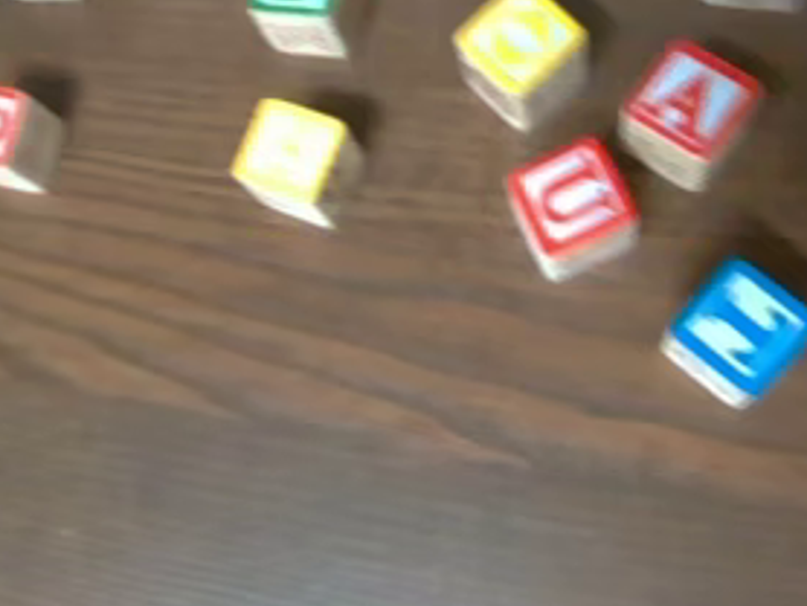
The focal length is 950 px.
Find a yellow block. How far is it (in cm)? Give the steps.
Pixel: (518, 39)
Edges: (485, 74), (557, 3)
Apparent size = √((557 - 485)² + (74 - 3)²) = 101 px
Physical size ≈ 3.1 cm
Distance = focal length · physical size / apparent size = 950 · 3.1 / 101 = 29.2 cm
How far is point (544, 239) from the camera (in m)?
0.287
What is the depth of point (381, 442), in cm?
32.2
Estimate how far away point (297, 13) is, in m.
0.320
